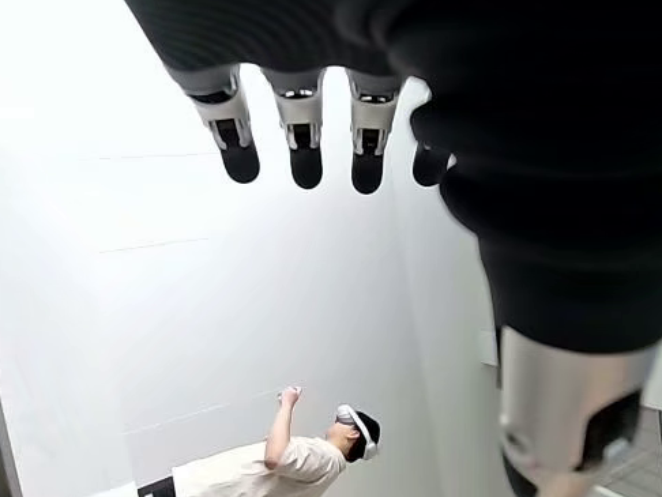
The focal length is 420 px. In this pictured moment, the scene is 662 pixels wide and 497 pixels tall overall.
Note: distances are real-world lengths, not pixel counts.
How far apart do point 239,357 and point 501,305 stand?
5.596 feet

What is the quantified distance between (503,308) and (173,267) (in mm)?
1683

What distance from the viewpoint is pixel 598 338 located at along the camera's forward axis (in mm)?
59

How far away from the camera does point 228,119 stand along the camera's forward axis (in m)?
0.150

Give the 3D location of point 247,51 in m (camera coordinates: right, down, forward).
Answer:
(-0.015, -0.037, 0.084)

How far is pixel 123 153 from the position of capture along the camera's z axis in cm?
162.1

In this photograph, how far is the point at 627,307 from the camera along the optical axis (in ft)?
0.184

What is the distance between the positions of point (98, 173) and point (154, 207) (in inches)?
8.23

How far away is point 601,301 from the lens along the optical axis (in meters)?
0.058

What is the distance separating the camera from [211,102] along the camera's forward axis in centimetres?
13.5

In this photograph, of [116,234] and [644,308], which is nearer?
[644,308]

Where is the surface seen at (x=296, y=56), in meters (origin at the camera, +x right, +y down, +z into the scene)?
(-0.006, -0.036, 0.085)

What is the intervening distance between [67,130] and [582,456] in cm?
185.3

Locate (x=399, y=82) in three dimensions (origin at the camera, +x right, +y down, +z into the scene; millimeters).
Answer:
(20, -48, 126)

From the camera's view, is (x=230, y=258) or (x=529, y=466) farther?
(x=230, y=258)

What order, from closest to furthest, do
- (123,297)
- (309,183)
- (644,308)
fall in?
(644,308) → (309,183) → (123,297)

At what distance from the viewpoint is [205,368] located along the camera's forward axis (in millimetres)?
1653

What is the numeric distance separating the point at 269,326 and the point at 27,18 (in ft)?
4.422

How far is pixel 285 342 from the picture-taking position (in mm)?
1715

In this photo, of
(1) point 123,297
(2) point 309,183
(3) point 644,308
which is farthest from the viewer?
(1) point 123,297

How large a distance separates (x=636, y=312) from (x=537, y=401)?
0.020 metres

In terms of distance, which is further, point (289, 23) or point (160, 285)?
point (160, 285)

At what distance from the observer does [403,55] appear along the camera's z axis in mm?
64
